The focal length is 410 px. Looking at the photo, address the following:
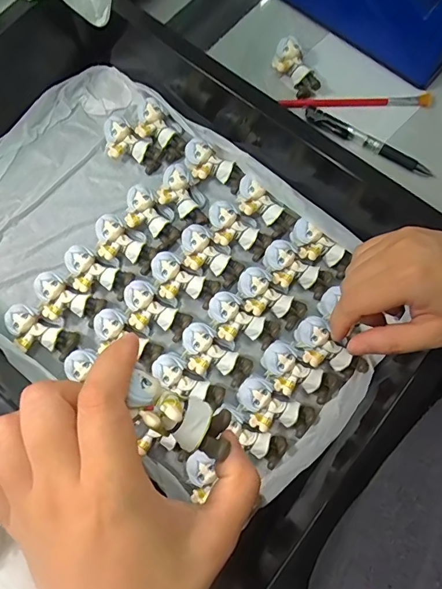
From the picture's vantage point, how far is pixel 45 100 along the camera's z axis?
0.41m

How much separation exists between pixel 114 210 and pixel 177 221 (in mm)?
63

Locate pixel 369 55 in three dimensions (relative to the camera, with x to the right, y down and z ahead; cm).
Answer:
(15.8, -25.4, 43.2)

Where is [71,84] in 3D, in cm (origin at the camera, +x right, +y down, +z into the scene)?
(-15.1, -21.3, 41.2)

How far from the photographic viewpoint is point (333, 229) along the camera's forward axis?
362mm

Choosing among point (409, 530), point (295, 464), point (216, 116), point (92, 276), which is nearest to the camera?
point (409, 530)

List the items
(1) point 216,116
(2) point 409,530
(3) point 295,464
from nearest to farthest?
1. (2) point 409,530
2. (3) point 295,464
3. (1) point 216,116

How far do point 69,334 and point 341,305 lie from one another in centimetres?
22.8

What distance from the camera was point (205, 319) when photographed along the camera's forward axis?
36.5 cm

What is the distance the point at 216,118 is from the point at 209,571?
0.36 metres

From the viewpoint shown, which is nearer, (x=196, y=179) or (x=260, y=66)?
(x=196, y=179)

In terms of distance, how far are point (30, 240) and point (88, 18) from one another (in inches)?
7.50

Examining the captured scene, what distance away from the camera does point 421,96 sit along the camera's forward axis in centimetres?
42.3

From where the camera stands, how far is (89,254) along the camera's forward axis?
354mm

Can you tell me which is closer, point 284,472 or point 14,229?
point 284,472

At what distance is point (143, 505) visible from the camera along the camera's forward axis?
151 mm

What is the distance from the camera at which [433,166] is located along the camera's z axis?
0.40 meters

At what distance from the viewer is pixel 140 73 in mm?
396

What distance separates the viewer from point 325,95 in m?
0.43

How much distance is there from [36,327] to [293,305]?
219 mm

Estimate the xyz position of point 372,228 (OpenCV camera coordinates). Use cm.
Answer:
(13.4, -5.8, 35.9)

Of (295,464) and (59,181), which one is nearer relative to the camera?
(295,464)

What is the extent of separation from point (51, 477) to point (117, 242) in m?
0.24
